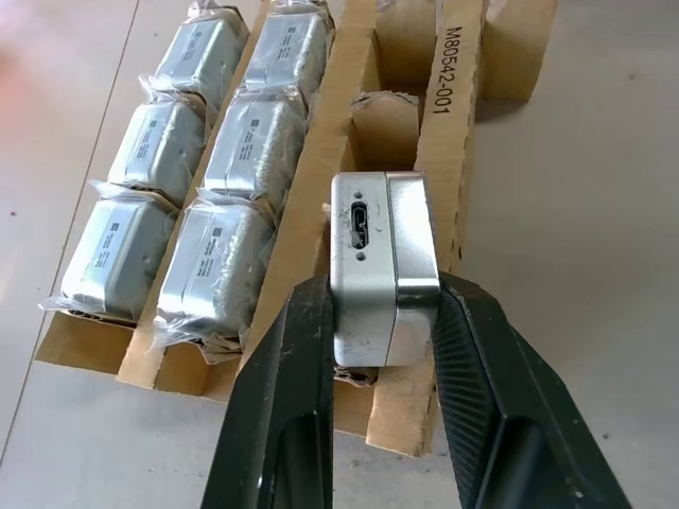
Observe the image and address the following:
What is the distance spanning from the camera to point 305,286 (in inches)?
3.35

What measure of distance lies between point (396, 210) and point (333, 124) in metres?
0.071

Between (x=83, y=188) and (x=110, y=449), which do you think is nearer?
(x=110, y=449)

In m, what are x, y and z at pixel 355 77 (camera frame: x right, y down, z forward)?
(0.005, -0.069, 0.161)

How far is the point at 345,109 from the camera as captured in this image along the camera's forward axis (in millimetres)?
156

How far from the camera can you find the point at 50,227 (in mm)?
202

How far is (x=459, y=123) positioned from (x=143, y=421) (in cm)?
15.8

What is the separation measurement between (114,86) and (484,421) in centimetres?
26.1

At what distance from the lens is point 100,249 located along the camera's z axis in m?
0.147

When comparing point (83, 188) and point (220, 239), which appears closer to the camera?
point (220, 239)

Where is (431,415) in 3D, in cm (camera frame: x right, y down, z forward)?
(2.3, 4.2, 11.0)

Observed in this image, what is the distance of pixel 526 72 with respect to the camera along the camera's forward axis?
0.169m

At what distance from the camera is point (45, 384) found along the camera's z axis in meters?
0.174

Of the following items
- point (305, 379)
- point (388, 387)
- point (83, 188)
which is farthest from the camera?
point (83, 188)

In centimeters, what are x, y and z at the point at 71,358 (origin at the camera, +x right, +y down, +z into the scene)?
(-10.2, 3.9, 15.5)

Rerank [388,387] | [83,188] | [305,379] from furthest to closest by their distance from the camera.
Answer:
[83,188] → [388,387] → [305,379]

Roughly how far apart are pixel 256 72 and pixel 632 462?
178 millimetres

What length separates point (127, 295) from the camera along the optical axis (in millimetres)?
145

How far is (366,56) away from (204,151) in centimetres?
7.5

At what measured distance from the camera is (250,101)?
0.153 metres

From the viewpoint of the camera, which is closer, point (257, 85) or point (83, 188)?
point (257, 85)

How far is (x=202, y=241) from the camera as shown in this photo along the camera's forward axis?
5.24 inches

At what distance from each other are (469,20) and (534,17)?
2.3 centimetres
